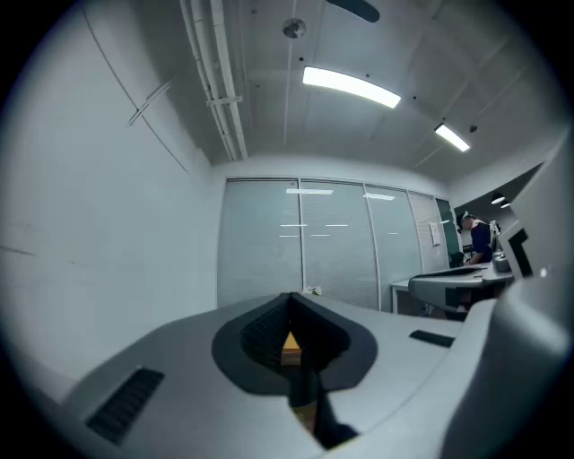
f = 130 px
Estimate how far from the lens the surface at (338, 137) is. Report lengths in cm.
215.9 centimeters
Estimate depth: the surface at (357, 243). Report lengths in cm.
174.2 centimeters
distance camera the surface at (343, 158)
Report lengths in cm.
204.3 centimeters
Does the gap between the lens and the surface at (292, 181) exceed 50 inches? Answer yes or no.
yes
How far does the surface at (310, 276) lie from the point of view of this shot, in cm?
159.2 centimeters
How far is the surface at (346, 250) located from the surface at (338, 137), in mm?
2050 millimeters
